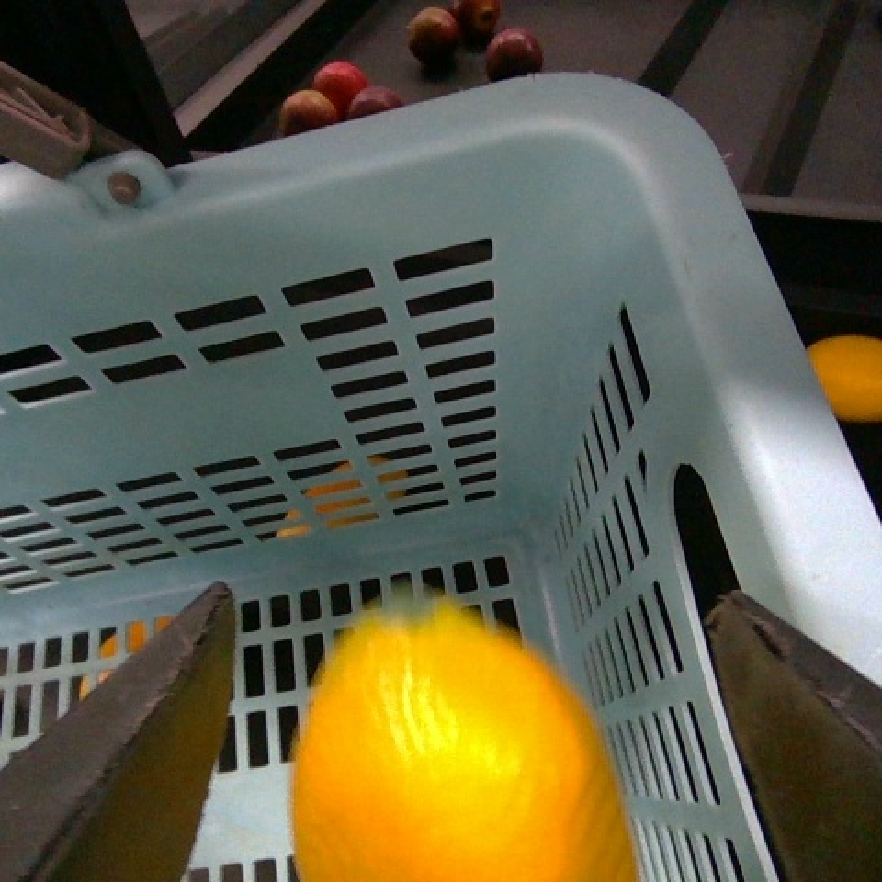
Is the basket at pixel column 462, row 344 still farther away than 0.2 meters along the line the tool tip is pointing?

no

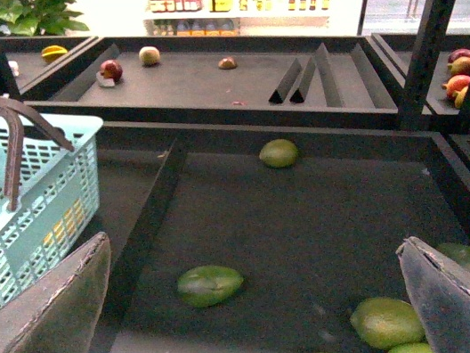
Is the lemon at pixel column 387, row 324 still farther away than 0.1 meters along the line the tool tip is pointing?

yes

